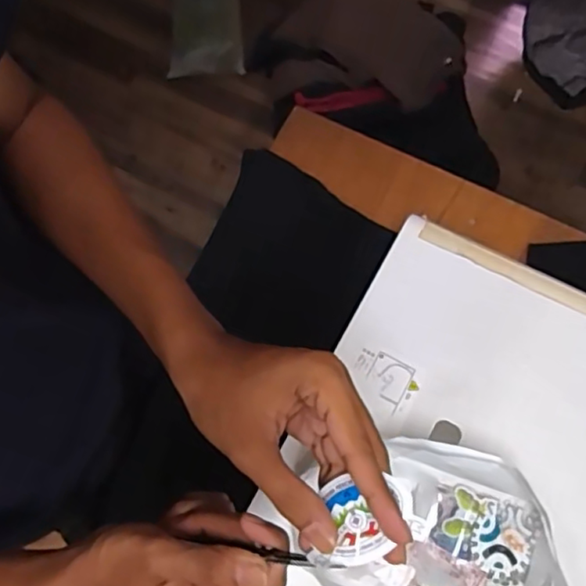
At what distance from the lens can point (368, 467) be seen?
11.78 inches

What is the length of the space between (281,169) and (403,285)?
0.282 m

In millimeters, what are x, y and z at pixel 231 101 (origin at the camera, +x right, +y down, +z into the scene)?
(-183, -546, 1731)

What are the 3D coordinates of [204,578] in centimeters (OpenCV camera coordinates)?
(-4.8, 15.2, 31.2)

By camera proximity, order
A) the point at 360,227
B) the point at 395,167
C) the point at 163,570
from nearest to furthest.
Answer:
the point at 163,570 → the point at 360,227 → the point at 395,167

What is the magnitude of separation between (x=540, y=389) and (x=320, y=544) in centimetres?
32.6

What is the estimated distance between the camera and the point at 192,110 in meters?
1.732

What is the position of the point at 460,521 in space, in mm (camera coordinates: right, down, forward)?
(134, 186, 492)

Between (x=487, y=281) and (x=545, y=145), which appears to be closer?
(x=487, y=281)

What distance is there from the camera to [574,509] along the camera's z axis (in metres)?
0.513

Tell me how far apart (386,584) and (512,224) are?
0.481 meters

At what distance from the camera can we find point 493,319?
22.62 inches

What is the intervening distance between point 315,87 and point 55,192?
0.692 m

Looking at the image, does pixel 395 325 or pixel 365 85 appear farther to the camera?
pixel 365 85

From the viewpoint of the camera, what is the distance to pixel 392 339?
56.3 centimetres

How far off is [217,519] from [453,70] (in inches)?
35.87

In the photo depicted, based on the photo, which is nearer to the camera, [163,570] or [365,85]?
[163,570]

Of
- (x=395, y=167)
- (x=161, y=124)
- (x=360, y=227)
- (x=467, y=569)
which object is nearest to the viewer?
(x=467, y=569)

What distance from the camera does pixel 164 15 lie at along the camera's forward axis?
1.791m

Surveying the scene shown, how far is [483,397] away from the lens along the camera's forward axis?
54.7 centimetres

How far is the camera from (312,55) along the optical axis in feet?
3.279

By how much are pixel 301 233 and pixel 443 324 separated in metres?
0.253

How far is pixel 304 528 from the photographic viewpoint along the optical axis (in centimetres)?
30.5
